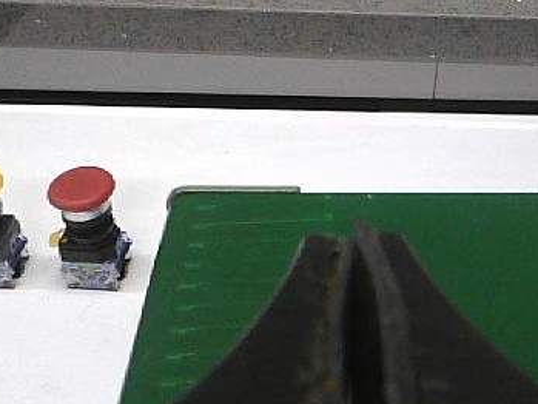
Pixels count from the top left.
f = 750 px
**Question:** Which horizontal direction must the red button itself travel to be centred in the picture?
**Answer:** right

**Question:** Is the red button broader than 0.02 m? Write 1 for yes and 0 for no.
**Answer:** 1

